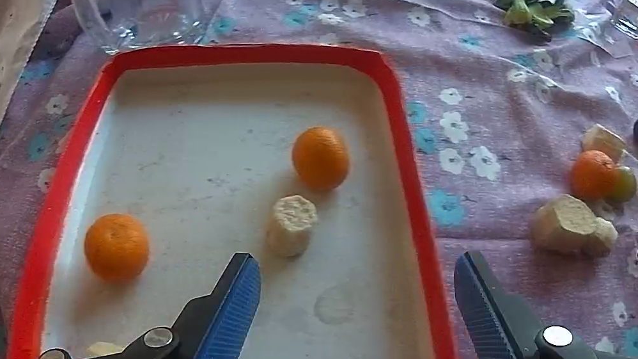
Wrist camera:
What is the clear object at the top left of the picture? A clear glass container
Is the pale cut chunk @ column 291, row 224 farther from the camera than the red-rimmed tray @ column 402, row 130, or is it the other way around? the red-rimmed tray
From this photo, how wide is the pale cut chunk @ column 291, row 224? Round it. 0.02 m
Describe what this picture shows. A gripper is held over a white tray with a red rim holding small orange fruits and pale cut pieces, on a purple floral cloth with more food pieces to the right.
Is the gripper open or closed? The gripper is open.
